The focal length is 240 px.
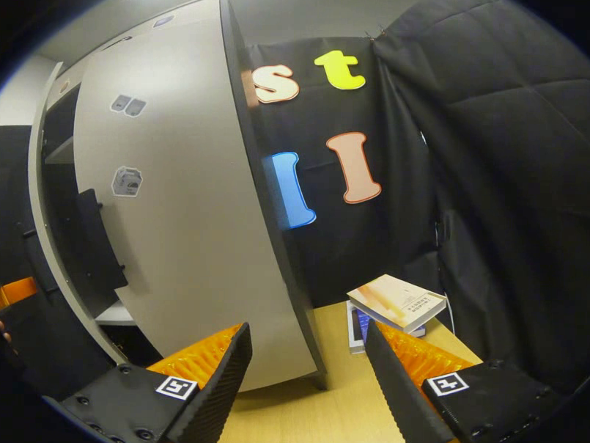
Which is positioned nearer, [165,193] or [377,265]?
[165,193]

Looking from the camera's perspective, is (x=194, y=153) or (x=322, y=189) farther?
(x=322, y=189)

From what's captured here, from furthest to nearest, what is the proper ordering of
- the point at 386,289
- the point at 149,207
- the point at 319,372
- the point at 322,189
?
the point at 322,189, the point at 386,289, the point at 319,372, the point at 149,207

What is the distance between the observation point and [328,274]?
81.7cm

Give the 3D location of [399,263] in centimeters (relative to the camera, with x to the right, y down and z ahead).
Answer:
(43.4, 19.8, 89.4)

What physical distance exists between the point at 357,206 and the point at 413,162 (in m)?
0.328

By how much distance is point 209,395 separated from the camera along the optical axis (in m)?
0.063

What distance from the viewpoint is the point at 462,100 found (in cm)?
49.3

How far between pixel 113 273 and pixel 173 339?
157 mm

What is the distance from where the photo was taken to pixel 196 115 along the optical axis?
25.8 centimetres

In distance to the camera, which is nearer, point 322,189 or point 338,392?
point 338,392

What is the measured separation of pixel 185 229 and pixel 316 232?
0.575m

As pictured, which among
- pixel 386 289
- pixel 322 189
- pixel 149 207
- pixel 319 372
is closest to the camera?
pixel 149 207

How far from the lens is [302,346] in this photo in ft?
1.092

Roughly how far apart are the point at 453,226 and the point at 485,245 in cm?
18.4

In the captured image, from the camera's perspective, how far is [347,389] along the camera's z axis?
1.261ft

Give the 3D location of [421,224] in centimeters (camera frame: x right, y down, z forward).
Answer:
(51.6, 1.2, 85.4)

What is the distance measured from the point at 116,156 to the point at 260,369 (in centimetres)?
43.9

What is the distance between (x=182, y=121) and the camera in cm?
25.5

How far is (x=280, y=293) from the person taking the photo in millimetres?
313

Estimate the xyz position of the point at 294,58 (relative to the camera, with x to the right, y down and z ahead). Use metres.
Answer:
(-0.016, -0.873, 0.846)

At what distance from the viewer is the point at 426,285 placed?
0.849 metres

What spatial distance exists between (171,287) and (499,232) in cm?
85.6
